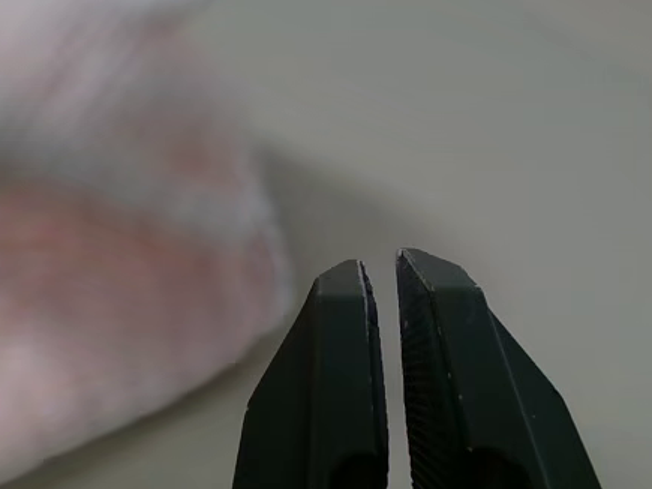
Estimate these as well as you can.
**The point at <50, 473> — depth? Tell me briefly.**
Around 6.0 inches.

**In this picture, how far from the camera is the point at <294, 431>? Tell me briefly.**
About 2.5 inches from the camera.

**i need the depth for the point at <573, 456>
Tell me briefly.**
2.5 inches, roughly.

